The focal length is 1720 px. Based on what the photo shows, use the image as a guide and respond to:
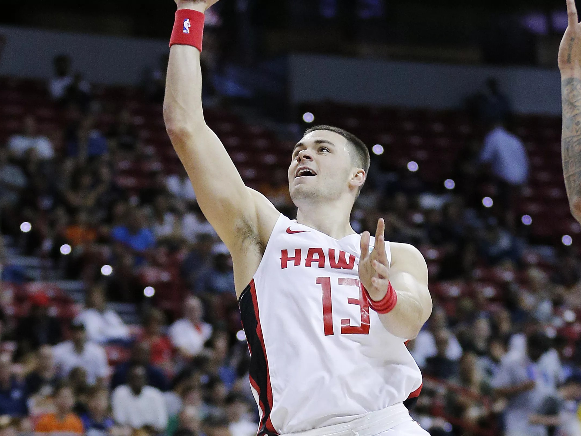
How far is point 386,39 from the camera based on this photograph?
38714 millimetres

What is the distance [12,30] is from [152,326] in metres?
15.5

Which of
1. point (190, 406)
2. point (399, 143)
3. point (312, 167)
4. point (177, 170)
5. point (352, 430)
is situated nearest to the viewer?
point (352, 430)

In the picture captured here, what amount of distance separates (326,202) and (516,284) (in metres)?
19.8

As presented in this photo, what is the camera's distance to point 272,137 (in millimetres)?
35063

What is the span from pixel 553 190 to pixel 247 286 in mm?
28763

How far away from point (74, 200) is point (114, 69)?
39.5ft

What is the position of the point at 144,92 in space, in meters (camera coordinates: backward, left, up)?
(-34.07, 2.89, 2.49)

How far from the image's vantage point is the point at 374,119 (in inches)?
1428

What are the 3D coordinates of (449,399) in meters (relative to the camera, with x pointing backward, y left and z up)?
(-19.36, -1.79, -2.05)

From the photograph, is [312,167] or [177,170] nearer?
[312,167]

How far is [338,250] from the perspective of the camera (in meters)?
7.40

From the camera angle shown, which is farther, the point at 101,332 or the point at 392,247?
the point at 101,332

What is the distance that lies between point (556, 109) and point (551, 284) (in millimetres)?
13373

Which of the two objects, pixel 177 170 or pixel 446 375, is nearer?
pixel 446 375

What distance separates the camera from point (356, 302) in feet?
23.0

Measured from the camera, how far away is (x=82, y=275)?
74.9 feet

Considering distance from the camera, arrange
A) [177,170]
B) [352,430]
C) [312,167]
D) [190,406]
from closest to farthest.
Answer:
[352,430]
[312,167]
[190,406]
[177,170]

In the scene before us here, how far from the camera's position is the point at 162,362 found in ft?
63.3

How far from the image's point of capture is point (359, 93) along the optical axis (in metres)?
38.2

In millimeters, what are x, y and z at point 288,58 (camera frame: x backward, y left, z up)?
(-36844, 46, 3411)

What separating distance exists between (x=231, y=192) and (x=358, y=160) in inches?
47.5

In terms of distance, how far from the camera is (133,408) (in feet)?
57.1
